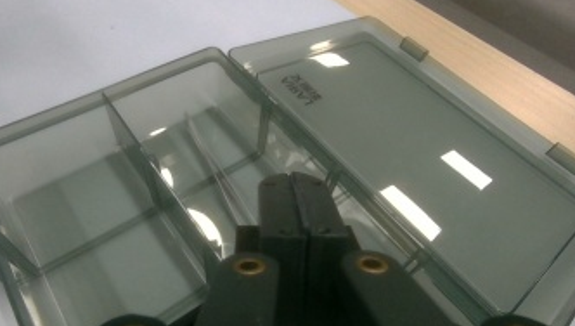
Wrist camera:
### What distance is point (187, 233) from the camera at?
167 mm

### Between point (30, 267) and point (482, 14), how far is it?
1855 mm

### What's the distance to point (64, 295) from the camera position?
155 mm

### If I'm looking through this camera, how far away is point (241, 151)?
213 mm

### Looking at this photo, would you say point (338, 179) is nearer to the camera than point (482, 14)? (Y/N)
Y

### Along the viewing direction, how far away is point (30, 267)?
159 mm

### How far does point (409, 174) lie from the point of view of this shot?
221 mm

